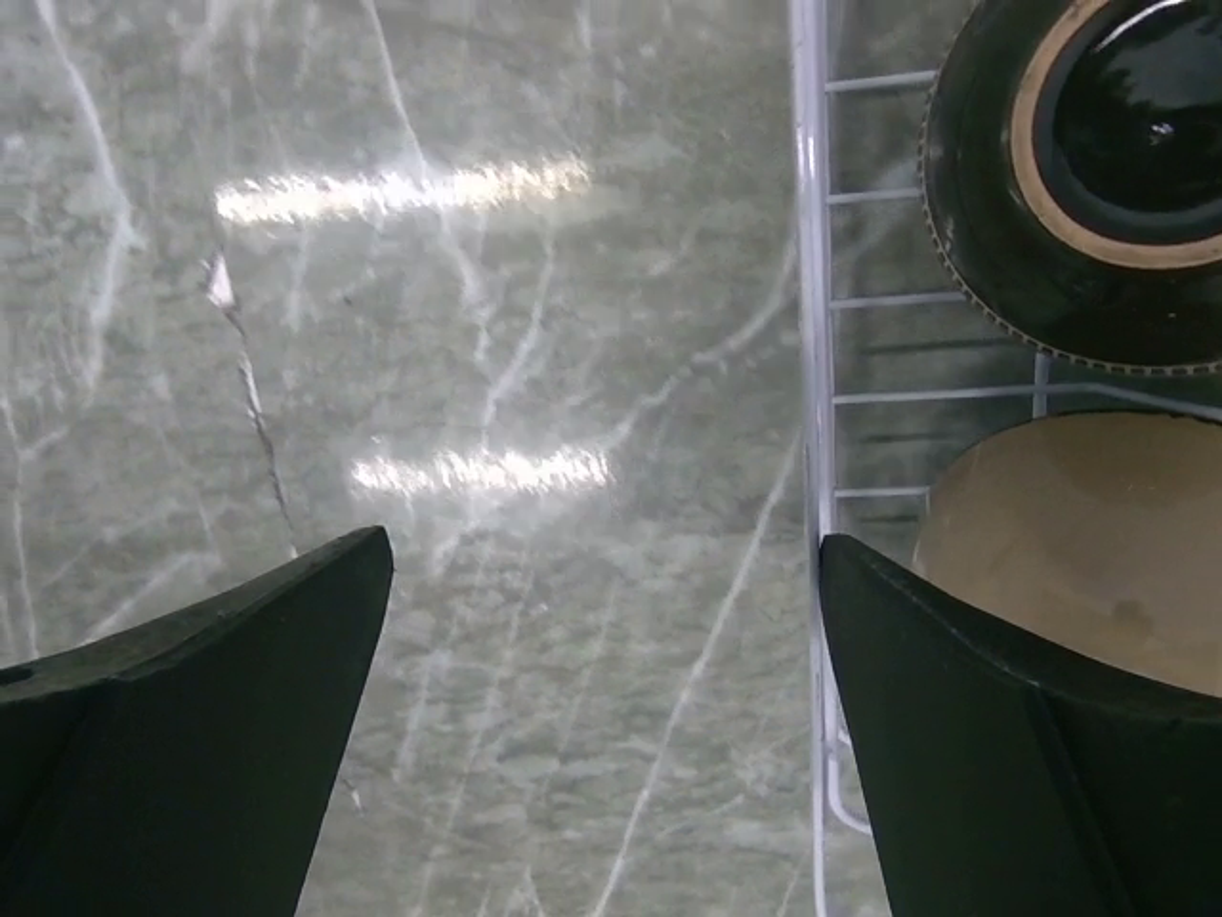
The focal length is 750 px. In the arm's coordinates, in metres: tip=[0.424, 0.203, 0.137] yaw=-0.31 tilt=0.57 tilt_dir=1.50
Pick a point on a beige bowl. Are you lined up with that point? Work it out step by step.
Beige bowl: at (1075, 526)
Where the gripper would land: (667, 399)
Gap right in the picture ~ 0.105 m
Gap up in the picture ~ -0.006 m
Picture right, in the arm's axes = (cos(yaw), sin(yaw)) = (cos(-0.31), sin(-0.31)) = (0.952, -0.305)
Picture up, in the arm's axes = (-sin(yaw), cos(yaw)) = (0.305, 0.952)
Move = gap right * picture right + gap up * picture up = 0.105 * (0.952, -0.305) + (-0.006) * (0.305, 0.952) = (0.098, -0.038) m
Target = tip + move = (0.424, 0.203) + (0.098, -0.038) = (0.522, 0.165) m
Distance to move = sqrt(0.098**2 + (-0.038)**2) = 0.105 m
Lined up (within 0.02 m)? 0.105 >= 0.02, so no
